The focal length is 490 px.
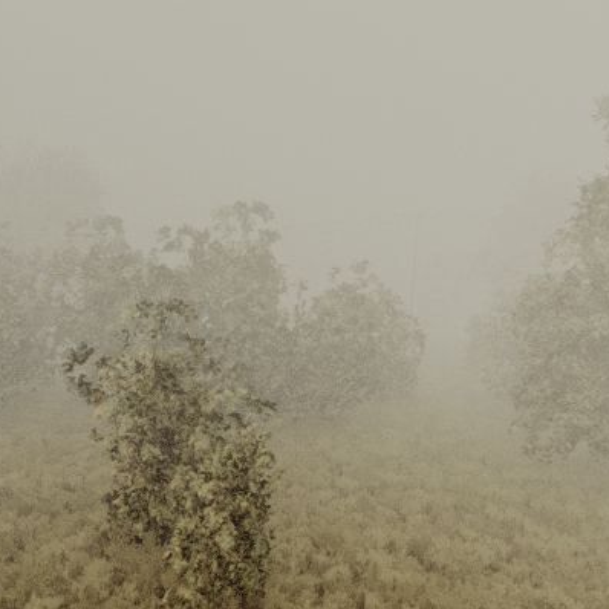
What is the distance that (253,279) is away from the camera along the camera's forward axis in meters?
17.0

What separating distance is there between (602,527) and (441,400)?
41.4ft

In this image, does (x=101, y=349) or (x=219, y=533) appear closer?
(x=219, y=533)

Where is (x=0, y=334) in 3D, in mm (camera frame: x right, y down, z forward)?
(-9725, 1085, 16358)

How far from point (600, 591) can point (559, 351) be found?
6.70 metres

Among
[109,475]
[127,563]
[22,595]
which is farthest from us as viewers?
[109,475]

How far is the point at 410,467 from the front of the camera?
1262cm

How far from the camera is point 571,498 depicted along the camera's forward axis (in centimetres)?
1023

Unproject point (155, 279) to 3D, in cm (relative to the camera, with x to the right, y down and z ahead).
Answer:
(-451, -66, 1548)

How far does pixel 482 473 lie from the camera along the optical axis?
479 inches

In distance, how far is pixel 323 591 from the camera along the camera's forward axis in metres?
7.66

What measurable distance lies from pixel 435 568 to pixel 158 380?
592 cm

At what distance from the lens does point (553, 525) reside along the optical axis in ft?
30.0

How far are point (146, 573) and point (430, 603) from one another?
4458 mm

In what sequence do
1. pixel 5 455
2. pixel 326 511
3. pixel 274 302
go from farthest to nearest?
1. pixel 274 302
2. pixel 5 455
3. pixel 326 511

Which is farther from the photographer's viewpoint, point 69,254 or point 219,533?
point 69,254

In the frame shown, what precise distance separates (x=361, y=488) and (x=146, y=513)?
581 cm

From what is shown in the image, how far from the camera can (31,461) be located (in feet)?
40.4

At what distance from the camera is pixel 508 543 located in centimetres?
908

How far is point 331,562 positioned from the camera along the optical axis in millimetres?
8140

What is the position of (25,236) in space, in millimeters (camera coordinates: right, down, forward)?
(-16012, -3667, 29996)

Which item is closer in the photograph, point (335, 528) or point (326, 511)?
point (335, 528)
